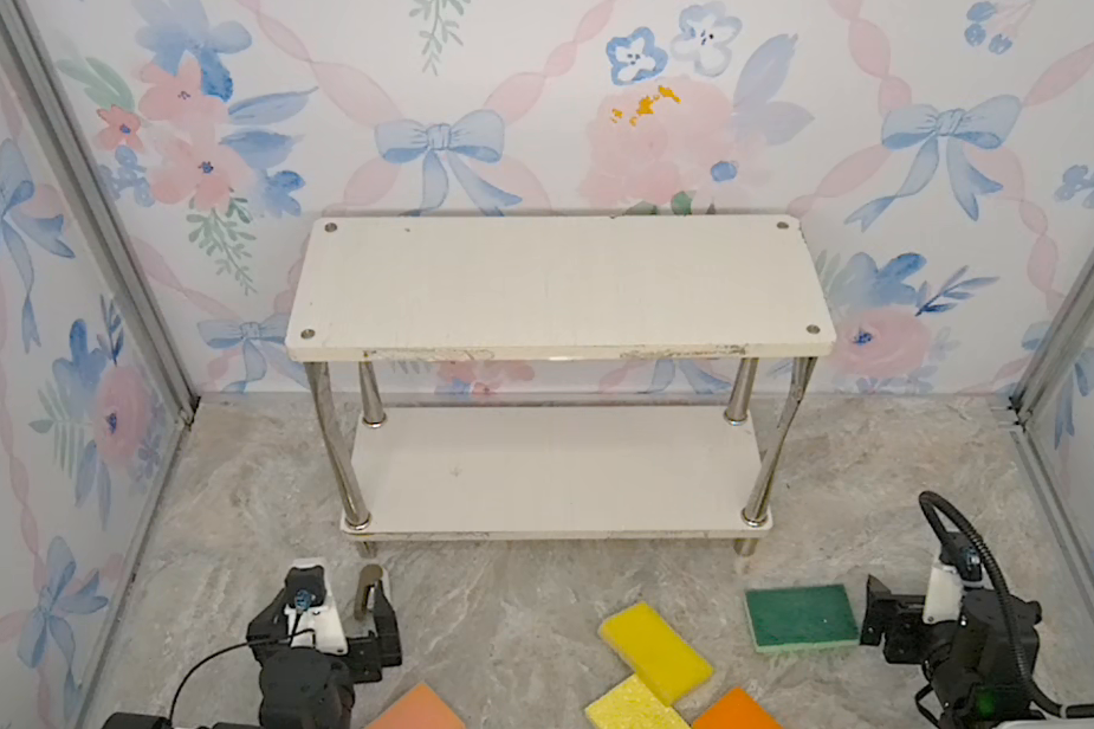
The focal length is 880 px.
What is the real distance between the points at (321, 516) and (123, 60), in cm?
53.4
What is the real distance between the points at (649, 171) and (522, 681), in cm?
59.3
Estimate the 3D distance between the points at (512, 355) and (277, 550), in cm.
45.2
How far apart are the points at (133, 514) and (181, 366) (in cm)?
21.5
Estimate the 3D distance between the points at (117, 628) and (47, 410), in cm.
27.3
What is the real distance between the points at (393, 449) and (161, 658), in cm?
35.6
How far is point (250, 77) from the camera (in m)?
0.925
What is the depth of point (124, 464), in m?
1.126
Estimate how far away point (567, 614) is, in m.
1.017
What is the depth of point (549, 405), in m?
1.229
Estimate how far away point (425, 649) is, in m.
0.992
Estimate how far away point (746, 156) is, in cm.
99.8
